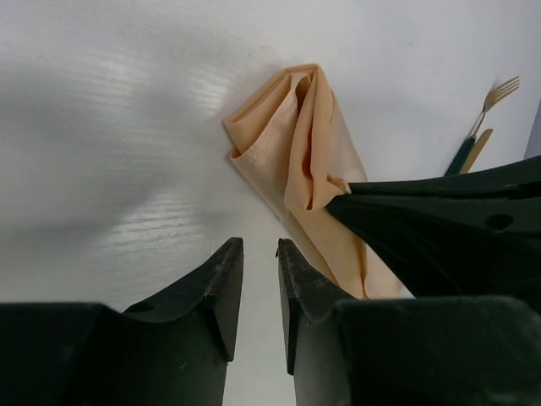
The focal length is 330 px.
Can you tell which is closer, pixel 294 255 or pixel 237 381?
pixel 294 255

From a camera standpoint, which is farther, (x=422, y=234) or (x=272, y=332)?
(x=272, y=332)

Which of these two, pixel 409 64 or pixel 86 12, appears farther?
pixel 409 64

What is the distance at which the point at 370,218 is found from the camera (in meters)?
0.17

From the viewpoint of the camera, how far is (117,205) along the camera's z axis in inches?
6.24

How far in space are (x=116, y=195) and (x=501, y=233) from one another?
0.17 metres

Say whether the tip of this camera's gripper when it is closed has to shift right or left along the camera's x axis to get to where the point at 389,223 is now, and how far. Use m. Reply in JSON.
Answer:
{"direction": "right", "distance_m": 0.062}

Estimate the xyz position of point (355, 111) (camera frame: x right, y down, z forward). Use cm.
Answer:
(6.5, -7.6, 25.9)

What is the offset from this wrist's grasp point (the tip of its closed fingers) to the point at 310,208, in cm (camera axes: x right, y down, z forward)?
(2.5, -1.6, 2.2)

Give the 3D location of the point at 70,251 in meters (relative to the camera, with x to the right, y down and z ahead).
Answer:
(-0.092, 0.020, 0.150)

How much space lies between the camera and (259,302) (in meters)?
0.24

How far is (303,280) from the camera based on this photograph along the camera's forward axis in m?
0.09

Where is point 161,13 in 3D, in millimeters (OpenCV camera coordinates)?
(-51, -89, 150)

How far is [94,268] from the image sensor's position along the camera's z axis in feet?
0.52

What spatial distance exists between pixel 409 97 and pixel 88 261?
0.959 ft

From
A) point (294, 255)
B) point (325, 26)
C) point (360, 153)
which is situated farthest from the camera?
point (360, 153)

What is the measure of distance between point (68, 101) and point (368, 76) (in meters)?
0.21

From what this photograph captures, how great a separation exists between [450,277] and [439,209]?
0.106 ft

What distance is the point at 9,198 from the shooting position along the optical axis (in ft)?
0.43

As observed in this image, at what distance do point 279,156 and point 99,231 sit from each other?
102 mm

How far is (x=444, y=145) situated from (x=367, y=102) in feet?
0.56

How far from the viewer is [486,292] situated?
0.14 metres

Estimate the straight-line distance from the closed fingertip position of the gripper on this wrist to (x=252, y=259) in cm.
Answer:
8.0

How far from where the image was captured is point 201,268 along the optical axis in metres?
0.10

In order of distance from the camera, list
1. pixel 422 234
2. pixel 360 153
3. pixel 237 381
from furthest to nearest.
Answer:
pixel 360 153
pixel 237 381
pixel 422 234

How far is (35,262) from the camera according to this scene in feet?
0.46

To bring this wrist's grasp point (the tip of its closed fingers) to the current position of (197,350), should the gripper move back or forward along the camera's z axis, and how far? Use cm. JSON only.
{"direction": "back", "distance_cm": 7.8}
